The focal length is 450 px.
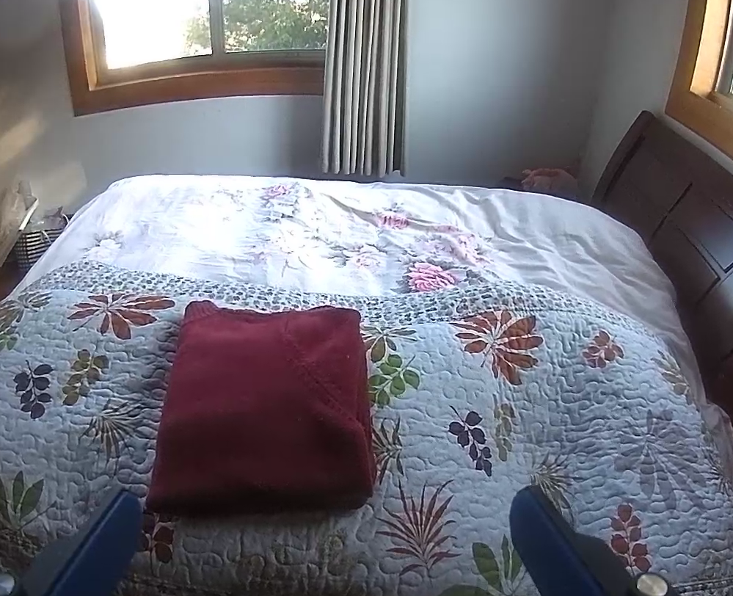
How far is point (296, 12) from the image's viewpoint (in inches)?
71.61

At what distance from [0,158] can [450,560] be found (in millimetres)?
3062

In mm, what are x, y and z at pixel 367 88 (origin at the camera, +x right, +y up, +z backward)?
(22, 906, -1806)

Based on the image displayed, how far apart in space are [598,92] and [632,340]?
5.544 feet

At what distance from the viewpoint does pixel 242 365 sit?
19.21 inches

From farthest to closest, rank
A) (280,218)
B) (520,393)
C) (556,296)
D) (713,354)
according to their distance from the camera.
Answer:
1. (280,218)
2. (713,354)
3. (556,296)
4. (520,393)

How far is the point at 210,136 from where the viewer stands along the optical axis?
2058 mm

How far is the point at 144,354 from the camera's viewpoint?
1.871 ft

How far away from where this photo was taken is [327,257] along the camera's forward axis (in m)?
1.174

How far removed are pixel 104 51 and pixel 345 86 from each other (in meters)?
1.330

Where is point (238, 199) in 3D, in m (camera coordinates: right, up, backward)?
(-0.413, 0.333, -1.429)

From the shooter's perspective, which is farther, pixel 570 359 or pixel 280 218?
pixel 280 218

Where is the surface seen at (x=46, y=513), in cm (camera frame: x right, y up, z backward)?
(-38.1, -24.5, -39.4)

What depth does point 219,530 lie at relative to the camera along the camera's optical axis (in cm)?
39.1

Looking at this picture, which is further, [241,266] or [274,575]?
[241,266]

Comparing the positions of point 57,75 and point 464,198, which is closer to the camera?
point 464,198

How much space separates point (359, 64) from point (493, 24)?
0.626 m

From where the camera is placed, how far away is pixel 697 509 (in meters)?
0.444

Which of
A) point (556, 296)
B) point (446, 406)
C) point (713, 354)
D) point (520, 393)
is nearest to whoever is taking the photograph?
point (446, 406)

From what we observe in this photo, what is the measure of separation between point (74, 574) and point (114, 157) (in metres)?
2.546

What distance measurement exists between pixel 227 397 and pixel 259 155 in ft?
6.208

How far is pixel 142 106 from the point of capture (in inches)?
76.82

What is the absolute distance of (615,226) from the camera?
1.197 m
